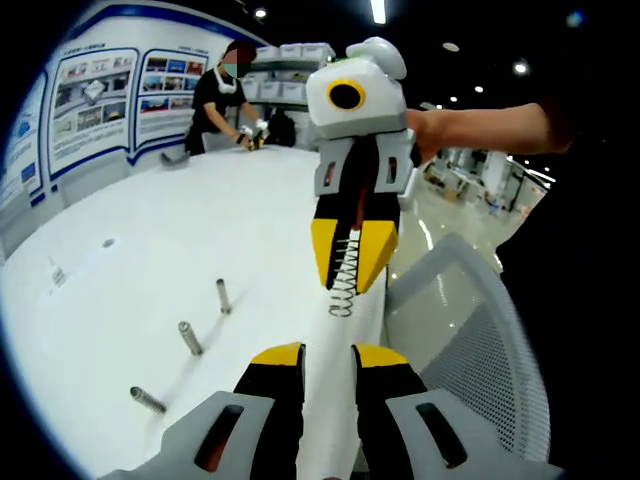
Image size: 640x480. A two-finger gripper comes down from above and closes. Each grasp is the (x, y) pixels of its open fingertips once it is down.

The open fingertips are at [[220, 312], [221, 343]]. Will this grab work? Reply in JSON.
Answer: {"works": false, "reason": "misses"}

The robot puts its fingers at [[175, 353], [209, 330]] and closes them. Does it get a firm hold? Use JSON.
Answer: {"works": true}

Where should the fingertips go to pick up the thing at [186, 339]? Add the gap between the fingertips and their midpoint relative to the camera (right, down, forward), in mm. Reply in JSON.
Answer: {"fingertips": [[180, 342], [201, 338]], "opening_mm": 29, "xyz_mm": [-152, 109, 190]}

